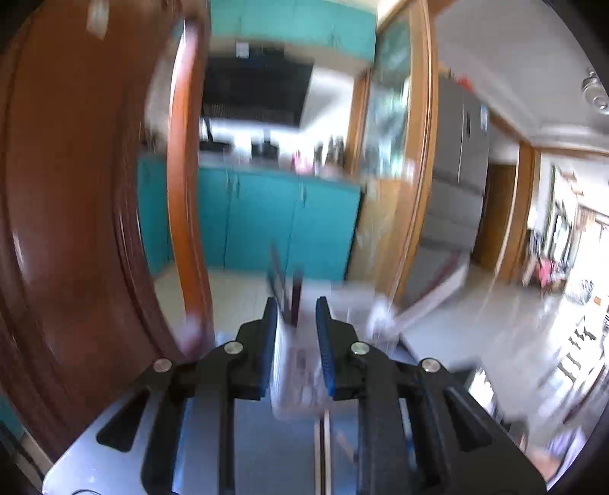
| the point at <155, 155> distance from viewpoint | 1.1m |
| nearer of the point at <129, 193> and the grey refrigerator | the point at <129, 193> |
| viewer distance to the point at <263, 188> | 1.4m |
